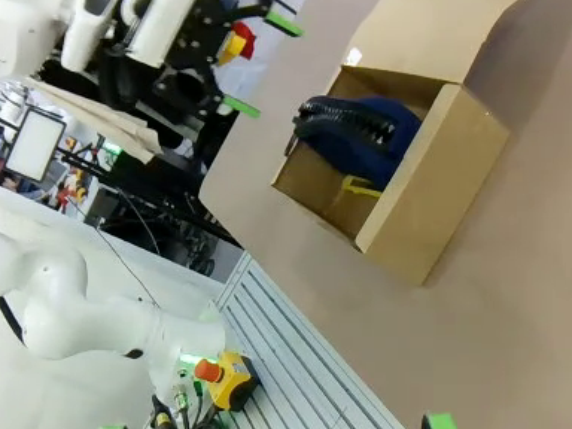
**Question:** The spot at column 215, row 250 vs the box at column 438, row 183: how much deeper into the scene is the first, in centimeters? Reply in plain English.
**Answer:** Along the optical axis, the spot at column 215, row 250 is offset behind the box at column 438, row 183 by 281 centimeters.

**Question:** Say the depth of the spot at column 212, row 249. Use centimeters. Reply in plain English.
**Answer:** The depth of the spot at column 212, row 249 is 333 centimeters.

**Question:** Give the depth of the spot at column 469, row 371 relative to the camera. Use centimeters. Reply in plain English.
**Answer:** Relative to the camera, the spot at column 469, row 371 sits at a depth of 43 centimeters.

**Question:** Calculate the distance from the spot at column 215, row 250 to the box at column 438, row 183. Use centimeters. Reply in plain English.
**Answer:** The estimated distance from the box at column 438, row 183 to the spot at column 215, row 250 is 288 centimeters.

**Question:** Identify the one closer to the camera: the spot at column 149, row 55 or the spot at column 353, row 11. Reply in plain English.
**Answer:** Between the spot at column 149, row 55 and the spot at column 353, row 11, the one more in the foreground is the spot at column 149, row 55.

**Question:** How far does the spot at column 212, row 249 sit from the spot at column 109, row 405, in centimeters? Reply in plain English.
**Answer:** The distance from the spot at column 109, row 405 to the spot at column 212, row 249 is 132 centimeters.

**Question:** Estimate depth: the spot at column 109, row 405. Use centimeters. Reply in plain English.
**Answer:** The spot at column 109, row 405 has a depth from the camera of 223 centimeters.

